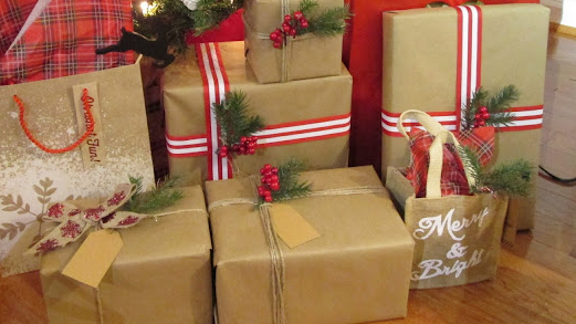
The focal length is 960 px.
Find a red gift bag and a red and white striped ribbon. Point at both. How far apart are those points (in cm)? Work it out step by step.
Red gift bag: pixel (372, 41), depth ≈ 179.6 cm
Red and white striped ribbon: pixel (264, 136), depth ≈ 176.9 cm
Difference in the image plane ≈ 26.8 cm
Depth difference = 179.6 - 176.9 = 2.7 cm
Total distance = sqrt(difference in the image plane^2 + depth difference^2) = sqrt(26.8^2 + 2.7^2) = 26.9 cm
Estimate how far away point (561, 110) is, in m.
2.27
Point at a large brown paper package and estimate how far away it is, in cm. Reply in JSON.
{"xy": [438, 77], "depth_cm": 173.7}
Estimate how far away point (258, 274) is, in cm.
156.3
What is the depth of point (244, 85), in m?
1.73
